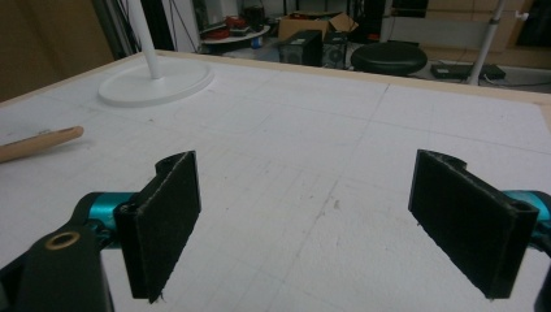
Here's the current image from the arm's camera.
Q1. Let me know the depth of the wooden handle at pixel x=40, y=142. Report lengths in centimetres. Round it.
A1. 35 cm

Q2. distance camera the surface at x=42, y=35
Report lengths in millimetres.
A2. 1581 mm

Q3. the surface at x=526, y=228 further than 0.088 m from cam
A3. no

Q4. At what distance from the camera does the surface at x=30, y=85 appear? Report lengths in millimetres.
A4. 1562 mm

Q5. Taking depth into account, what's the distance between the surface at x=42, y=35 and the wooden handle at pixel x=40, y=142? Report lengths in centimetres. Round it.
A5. 173 cm

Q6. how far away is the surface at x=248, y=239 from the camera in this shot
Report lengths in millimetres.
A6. 236 mm

